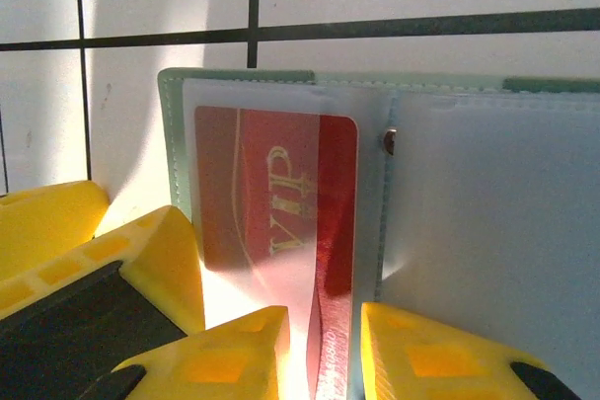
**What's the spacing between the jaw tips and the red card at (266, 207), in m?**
0.03 metres

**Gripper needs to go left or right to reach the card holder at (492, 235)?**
right

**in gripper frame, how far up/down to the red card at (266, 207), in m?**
up: 0.02 metres

